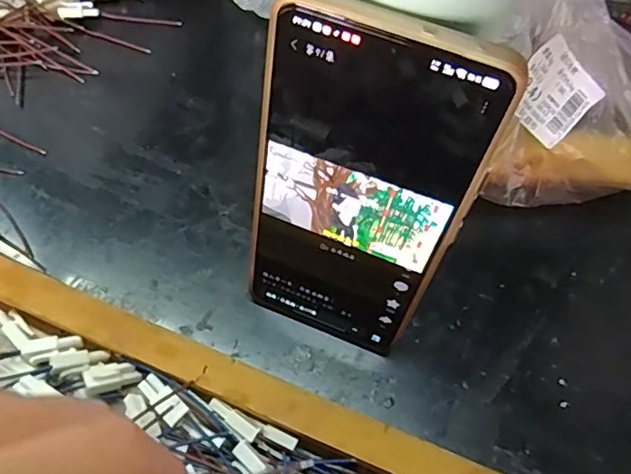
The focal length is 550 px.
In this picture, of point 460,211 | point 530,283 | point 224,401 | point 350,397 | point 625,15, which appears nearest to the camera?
point 460,211

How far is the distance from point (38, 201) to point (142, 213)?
6.0cm

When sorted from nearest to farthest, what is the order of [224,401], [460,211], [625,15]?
[460,211]
[224,401]
[625,15]

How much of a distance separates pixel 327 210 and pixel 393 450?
108 mm

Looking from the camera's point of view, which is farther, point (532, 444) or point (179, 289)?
point (179, 289)

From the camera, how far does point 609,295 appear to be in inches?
12.00

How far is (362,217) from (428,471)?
11.3 centimetres

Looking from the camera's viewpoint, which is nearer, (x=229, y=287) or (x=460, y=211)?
(x=460, y=211)

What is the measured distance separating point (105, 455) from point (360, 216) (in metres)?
0.122

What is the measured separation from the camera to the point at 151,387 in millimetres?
246

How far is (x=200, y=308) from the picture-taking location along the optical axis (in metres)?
0.285

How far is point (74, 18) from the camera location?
0.376 m

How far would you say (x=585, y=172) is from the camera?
1.002ft

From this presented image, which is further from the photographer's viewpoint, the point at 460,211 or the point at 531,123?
the point at 531,123

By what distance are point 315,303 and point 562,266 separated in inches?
5.79

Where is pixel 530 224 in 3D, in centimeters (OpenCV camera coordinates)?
(12.6, -0.7, 32.2)

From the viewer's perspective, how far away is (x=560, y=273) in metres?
0.309

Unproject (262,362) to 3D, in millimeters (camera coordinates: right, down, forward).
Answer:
(-27, 63, 274)

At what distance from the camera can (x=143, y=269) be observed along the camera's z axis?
294mm

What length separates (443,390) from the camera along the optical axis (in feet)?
0.895

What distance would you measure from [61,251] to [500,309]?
9.46 inches

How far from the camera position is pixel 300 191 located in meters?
0.217

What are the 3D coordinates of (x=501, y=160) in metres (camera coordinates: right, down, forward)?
(0.098, -0.040, 0.288)
